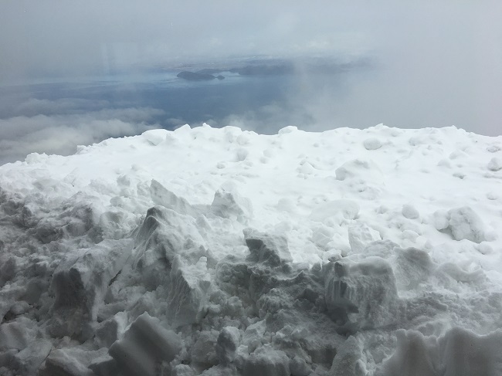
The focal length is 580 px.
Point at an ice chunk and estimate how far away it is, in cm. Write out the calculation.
Pixel: (86, 282)
Edge pixels: (52, 332), (120, 239)
Size in the image = √((120 - 52)² + (332 - 239)²) = 115 px
Actual size ≈ 48.0 cm
Distance = focal length · actual size / size in the image = 580 · 48.0 / 115 = 242.1 cm
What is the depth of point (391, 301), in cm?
218.3
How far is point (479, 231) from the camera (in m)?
3.176
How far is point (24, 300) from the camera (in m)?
2.548
